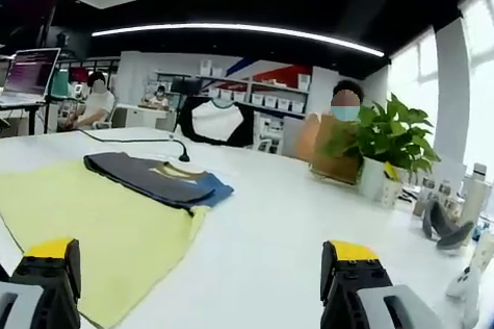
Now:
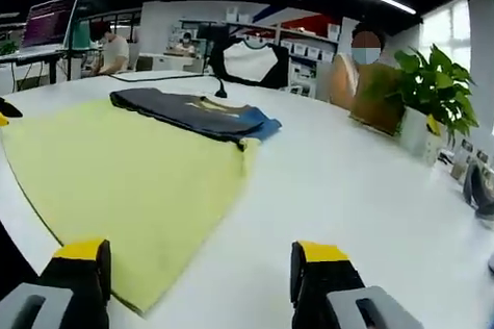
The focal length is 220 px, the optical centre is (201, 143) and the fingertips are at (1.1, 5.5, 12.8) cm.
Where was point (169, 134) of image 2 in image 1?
[131, 200]
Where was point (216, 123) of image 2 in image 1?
[174, 190]
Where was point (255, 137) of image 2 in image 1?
[205, 205]
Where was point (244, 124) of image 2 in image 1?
[199, 191]
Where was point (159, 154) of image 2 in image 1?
[123, 219]
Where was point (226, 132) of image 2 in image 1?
[179, 201]
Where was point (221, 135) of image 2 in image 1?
[174, 203]
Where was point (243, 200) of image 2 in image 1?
[187, 258]
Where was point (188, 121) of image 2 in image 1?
[149, 188]
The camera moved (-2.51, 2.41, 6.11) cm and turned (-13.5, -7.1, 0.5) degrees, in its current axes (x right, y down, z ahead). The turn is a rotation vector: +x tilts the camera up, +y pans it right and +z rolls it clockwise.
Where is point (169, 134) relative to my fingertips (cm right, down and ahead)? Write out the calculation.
Match in image 1: (131, 200)
Lens distortion: too large to triangulate
Estimated depth ~ 31.2 cm
Right of the camera ~ -4.7 cm
Down from the camera ~ -1.3 cm
Offset = (right, down, depth) - fingertips = (-4.7, -1.3, 31.2) - (1.1, 5.5, 12.8) = (-5.8, -6.8, 18.4) cm
Between the fingers? no
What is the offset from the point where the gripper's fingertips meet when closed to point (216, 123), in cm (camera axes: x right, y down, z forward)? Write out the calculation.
Match in image 1: (174, 190)
Lens distortion: too large to triangulate
Estimated depth ~ 36.6 cm
Right of the camera = (x - centre x) * depth / focal length = (216 - 201) * 36.6 / 220 = 2.5 cm
Down from the camera = (y - centre y) * depth / focal length = (123 - 143) * 36.6 / 220 = -3.3 cm
Offset = (right, down, depth) - fingertips = (2.5, -3.3, 36.6) - (1.1, 5.5, 12.8) = (1.4, -8.8, 23.8) cm
Between the fingers? no
